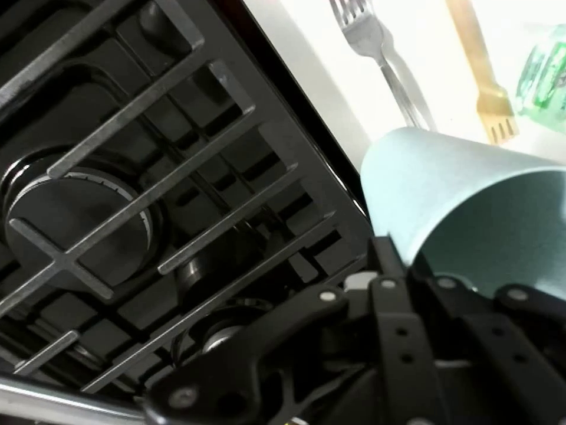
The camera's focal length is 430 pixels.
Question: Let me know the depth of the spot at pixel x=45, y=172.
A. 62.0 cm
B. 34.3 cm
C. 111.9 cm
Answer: B

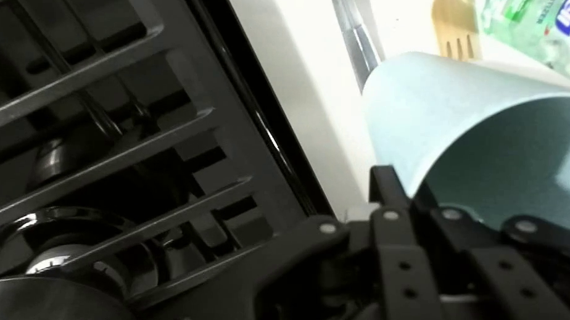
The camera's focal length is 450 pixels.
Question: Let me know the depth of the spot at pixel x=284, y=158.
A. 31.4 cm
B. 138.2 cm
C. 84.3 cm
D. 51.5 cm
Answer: A

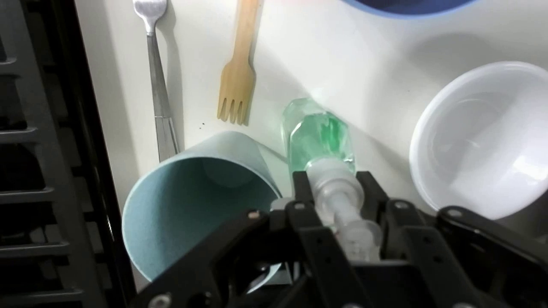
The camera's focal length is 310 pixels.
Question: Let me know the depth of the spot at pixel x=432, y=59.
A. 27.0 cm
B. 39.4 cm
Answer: A

